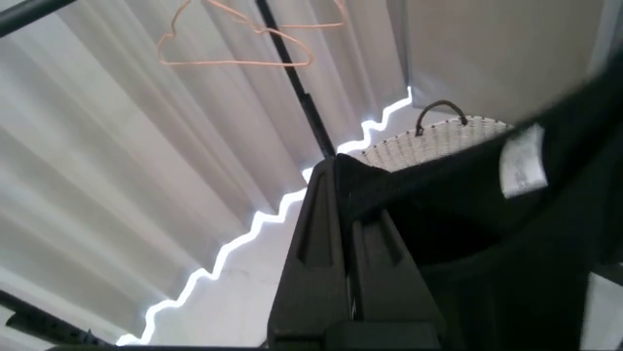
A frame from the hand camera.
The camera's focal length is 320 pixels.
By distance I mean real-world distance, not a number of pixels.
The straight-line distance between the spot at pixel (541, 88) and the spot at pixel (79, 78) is 1.66 meters.
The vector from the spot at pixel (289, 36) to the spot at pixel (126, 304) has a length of 1.25 meters.
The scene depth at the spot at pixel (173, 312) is 1.36 meters.
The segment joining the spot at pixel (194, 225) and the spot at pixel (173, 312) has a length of 0.39 meters.
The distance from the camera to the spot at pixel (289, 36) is 1.25 meters.
